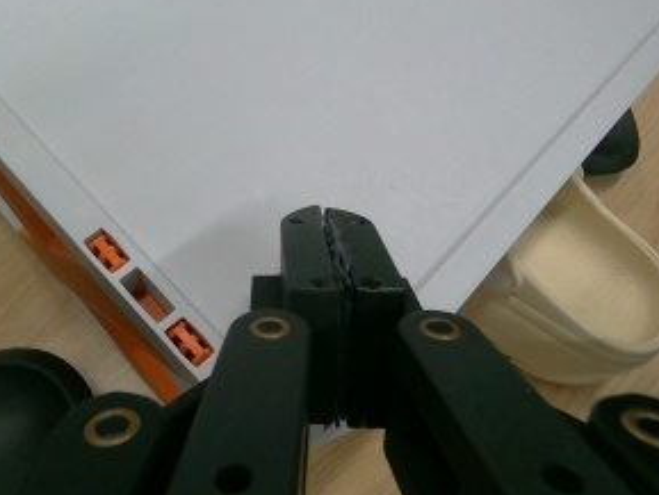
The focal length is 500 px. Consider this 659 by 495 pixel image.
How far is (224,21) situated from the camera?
0.14 m

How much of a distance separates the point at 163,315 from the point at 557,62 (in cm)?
14.1

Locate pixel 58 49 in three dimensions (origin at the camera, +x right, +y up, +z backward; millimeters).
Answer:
(-71, 52, -121)

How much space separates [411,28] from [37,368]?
0.691 ft

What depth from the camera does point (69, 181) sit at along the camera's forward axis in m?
0.10

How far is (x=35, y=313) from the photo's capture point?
0.25 meters

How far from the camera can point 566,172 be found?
0.463ft

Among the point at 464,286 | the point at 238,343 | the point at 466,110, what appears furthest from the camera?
the point at 466,110

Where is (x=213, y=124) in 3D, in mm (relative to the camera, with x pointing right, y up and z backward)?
(-30, 31, -124)

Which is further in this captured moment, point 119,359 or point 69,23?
point 119,359

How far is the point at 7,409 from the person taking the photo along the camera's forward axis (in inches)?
7.96

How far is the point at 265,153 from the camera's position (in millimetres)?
124

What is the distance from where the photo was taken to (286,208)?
0.12 meters

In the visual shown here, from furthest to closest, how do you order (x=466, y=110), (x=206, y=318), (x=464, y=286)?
(x=466, y=110) → (x=464, y=286) → (x=206, y=318)

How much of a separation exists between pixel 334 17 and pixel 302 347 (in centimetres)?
11.6

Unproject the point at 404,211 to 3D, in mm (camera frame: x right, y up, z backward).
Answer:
(18, 9, -126)

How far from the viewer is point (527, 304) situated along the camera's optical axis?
0.26 m

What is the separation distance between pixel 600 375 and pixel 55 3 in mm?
306

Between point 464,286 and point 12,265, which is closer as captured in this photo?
point 464,286

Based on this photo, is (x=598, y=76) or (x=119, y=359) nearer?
(x=598, y=76)

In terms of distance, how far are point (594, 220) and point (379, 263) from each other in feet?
0.79

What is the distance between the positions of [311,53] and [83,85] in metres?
0.06

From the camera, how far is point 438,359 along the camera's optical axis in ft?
0.22
